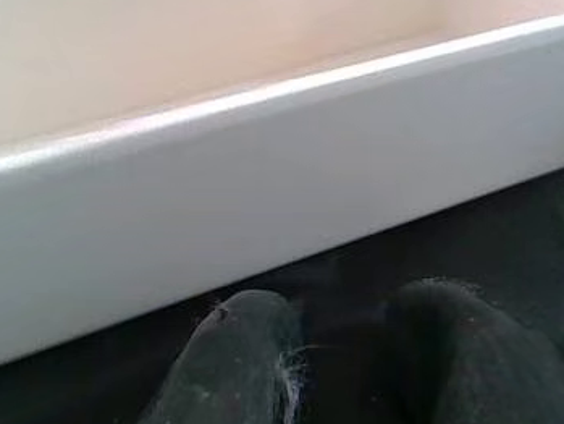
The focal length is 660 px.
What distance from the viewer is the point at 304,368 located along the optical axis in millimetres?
93

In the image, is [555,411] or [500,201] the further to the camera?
[500,201]

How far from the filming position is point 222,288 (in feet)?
0.377

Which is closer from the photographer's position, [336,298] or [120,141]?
[120,141]

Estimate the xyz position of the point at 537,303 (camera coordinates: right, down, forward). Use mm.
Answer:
(46, 16, 115)

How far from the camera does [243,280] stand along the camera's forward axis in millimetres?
116

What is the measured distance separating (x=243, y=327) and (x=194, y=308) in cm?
3.8

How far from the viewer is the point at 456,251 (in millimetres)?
126

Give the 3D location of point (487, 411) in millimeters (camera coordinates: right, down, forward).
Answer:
(20, 20, 64)

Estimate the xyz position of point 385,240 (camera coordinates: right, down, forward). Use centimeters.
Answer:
(2.0, 0.6, 12.9)

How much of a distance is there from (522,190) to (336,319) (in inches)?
2.38

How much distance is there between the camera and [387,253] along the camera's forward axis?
0.412 feet

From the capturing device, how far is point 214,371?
0.069 m

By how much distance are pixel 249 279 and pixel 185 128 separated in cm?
4.1

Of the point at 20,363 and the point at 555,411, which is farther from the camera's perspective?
the point at 20,363

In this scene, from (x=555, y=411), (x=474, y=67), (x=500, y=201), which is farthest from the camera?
(x=500, y=201)

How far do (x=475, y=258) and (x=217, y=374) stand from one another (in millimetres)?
73

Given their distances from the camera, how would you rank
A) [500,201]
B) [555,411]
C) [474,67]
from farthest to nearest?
[500,201] → [474,67] → [555,411]

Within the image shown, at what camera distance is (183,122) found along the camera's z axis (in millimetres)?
84

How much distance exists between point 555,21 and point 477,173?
0.034 meters

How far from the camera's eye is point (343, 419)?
0.297ft

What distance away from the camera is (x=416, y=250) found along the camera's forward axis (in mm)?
127
